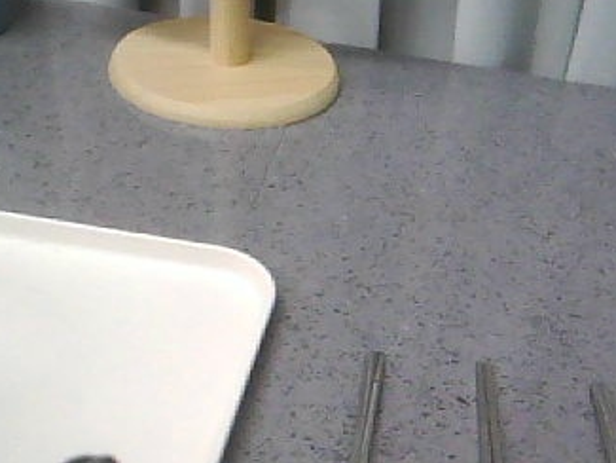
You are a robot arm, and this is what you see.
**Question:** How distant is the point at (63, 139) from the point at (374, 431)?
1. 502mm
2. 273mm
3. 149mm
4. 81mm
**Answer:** 2

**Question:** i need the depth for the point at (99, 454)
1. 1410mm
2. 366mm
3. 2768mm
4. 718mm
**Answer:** 2

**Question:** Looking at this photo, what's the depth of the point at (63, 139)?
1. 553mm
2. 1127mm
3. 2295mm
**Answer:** 1

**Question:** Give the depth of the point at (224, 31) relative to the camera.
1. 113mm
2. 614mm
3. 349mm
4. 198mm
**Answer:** 2

